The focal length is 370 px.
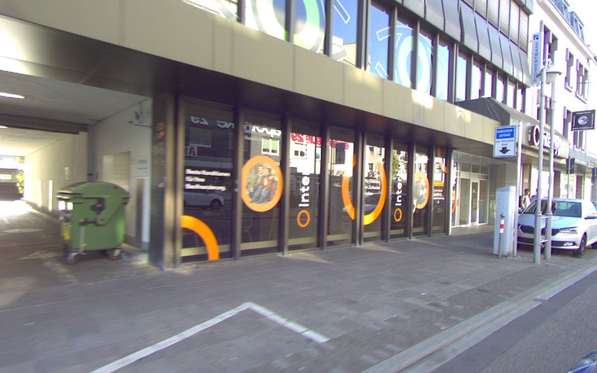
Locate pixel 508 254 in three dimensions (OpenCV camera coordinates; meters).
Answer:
(5.04, 1.58, 9.08)

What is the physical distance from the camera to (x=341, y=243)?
9.28 m

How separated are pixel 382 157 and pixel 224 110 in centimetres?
518

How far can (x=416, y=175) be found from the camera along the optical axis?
38.6 ft

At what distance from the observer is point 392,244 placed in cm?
998

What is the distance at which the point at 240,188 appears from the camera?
7087 millimetres

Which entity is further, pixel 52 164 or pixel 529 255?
pixel 52 164

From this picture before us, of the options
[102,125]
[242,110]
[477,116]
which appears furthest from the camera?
[477,116]

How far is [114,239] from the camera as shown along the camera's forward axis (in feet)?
21.9

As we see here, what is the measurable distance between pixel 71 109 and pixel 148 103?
269 cm

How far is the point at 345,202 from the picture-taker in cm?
948

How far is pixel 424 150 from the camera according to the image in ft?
39.3

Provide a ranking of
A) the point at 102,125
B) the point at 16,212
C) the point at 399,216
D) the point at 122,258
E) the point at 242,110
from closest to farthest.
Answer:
1. the point at 122,258
2. the point at 242,110
3. the point at 102,125
4. the point at 399,216
5. the point at 16,212

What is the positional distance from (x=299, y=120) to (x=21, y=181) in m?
22.6

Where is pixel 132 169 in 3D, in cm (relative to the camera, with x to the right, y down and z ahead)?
(-343, -33, 739)

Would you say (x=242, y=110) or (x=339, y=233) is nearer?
(x=242, y=110)

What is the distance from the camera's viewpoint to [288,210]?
7947 millimetres

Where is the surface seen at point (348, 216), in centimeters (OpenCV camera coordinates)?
(134, 78, 986)

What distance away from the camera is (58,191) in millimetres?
6859

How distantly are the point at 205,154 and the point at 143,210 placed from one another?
695 centimetres

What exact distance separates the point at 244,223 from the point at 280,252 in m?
1.30

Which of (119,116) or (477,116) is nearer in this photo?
(119,116)

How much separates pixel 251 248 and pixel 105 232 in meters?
3.16
